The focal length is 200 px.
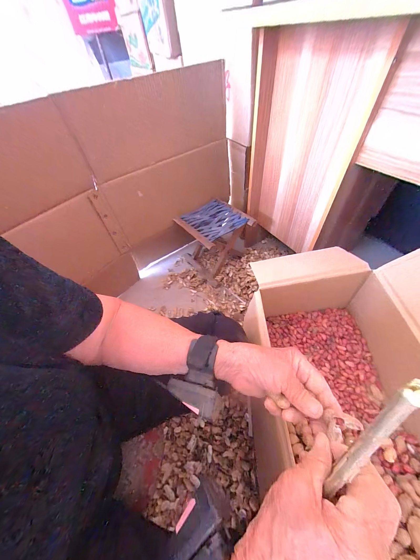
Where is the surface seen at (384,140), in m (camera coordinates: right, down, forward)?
(0.383, -0.307, 0.448)

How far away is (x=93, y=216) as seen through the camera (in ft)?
2.203

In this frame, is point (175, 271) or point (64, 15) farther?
point (64, 15)

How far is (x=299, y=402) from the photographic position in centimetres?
22.3

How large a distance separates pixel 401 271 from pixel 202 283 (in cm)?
68.0

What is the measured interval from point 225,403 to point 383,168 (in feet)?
2.395

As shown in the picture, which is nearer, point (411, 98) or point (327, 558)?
point (327, 558)

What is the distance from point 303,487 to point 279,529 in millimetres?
33

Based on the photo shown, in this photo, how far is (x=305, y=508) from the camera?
15.4 centimetres

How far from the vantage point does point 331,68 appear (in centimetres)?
45.9

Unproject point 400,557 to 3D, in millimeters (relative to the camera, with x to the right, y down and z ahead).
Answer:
(226, 329, 242)

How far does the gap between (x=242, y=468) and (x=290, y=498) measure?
46.7 cm

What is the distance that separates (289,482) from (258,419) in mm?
456

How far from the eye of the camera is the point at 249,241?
1.039 metres

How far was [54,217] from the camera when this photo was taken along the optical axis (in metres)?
0.627

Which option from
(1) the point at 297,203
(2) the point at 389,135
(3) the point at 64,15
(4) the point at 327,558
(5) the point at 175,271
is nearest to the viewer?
(4) the point at 327,558

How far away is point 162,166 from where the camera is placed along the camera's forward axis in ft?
2.634

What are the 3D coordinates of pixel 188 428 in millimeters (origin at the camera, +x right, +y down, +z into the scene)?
(-62, 424, 584)

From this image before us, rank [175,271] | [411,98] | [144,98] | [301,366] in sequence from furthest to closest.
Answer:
[175,271]
[144,98]
[411,98]
[301,366]

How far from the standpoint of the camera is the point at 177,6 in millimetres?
716

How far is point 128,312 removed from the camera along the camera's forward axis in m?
0.291

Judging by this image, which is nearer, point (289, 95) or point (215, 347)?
point (215, 347)

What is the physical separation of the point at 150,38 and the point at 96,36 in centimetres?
64.6
